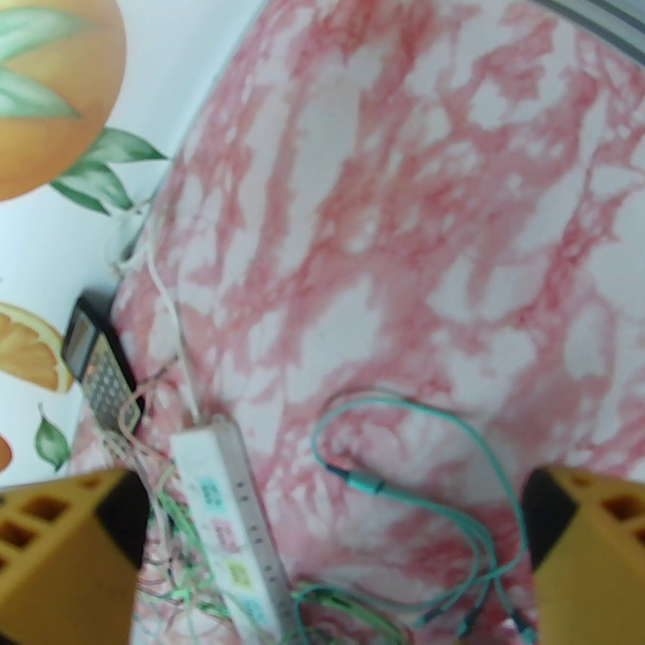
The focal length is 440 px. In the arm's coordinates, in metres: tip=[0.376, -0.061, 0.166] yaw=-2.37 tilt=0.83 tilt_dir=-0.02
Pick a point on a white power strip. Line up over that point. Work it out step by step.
White power strip: pixel (211, 459)
Going straight down, the gripper lands at: (523, 395)
Gap right in the image ~ -0.242 m
Gap up in the image ~ -0.073 m
Image right, in the arm's axes = (cos(yaw), sin(yaw)) = (cos(-2.37), sin(-2.37)) = (-0.717, -0.697)
Image up, in the arm's axes = (-sin(yaw), cos(yaw)) = (0.697, -0.717)
Move = gap right * image right + gap up * image up = -0.242 * (-0.717, -0.697) + (-0.073) * (0.697, -0.717) = (0.123, 0.221) m
Target = tip + move = (0.376, -0.061) + (0.123, 0.221) = (0.499, 0.160) m
Distance to move = sqrt(0.123**2 + 0.221**2) = 0.253 m
Lined up before the move (within 0.02 m)? 0.253 >= 0.02, so no
